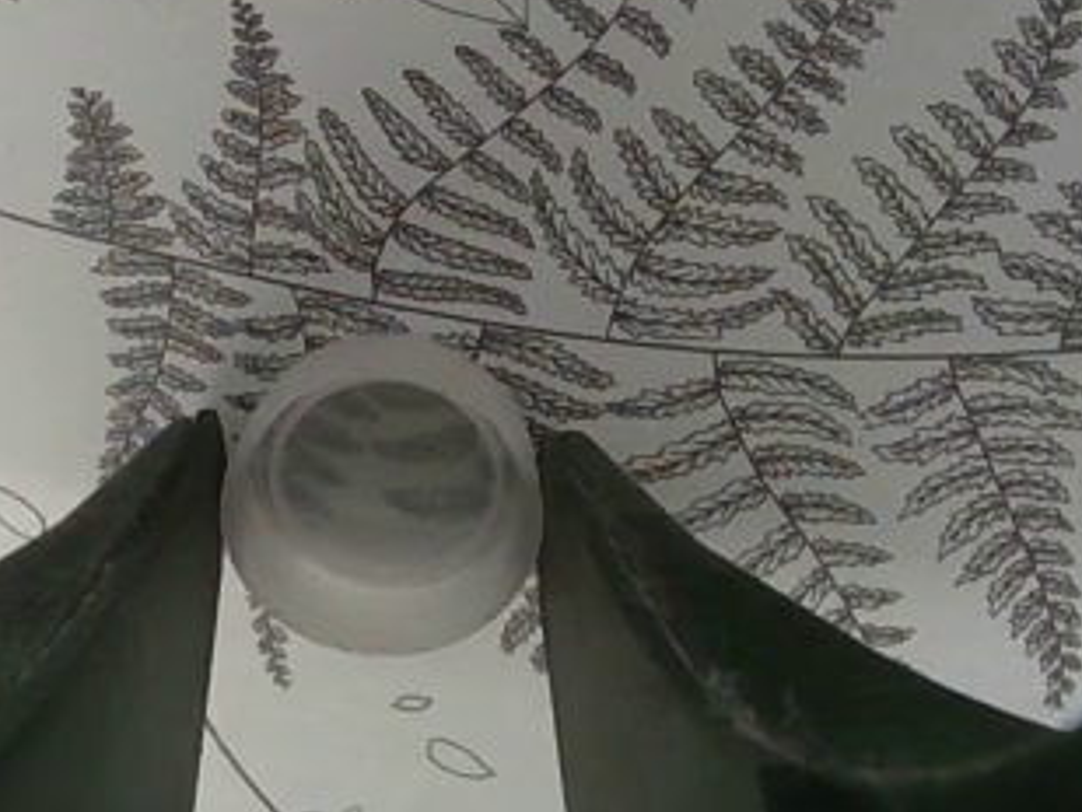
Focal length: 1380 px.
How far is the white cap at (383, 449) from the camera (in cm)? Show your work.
Real span ≈ 3.4 cm
Endpoints: (383, 337), (383, 652)
Span in pixels = 652 − 337 = 315 px
Depth = focal length × real span / span in pixels = 1380 × 3.4 / 315 = 14.9 cm
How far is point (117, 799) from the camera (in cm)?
9.1
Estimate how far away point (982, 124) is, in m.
0.138
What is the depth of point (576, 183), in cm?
14.2
